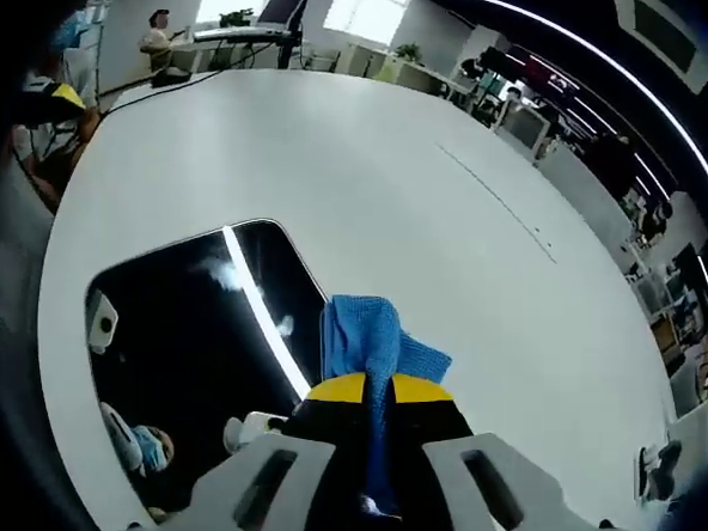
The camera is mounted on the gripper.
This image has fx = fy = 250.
From where this photo was taken, how far away is the surface at (x=255, y=458)?
(a) 4.7 centimeters
(b) 9.1 centimeters
(c) 2.5 centimeters
Answer: (a) 4.7 centimeters
Report the depth value at the surface at (x=372, y=55).
(a) 336.8 centimeters
(b) 168.0 centimeters
(c) 675.3 centimeters
(d) 83.8 centimeters
Answer: (a) 336.8 centimeters
Give me the range from the camera to the surface at (x=545, y=89).
(a) 57.1 centimeters
(b) 254.4 centimeters
(c) 154.6 centimeters
(d) 93.9 centimeters
Answer: (c) 154.6 centimeters
the surface at (x=398, y=355) vs the surface at (x=512, y=72), which is further away
(a) the surface at (x=398, y=355)
(b) the surface at (x=512, y=72)
Answer: (b) the surface at (x=512, y=72)
Say which is nearer to the lens: the surface at (x=562, y=226) or the surface at (x=322, y=348).
(a) the surface at (x=562, y=226)
(b) the surface at (x=322, y=348)
Answer: (b) the surface at (x=322, y=348)
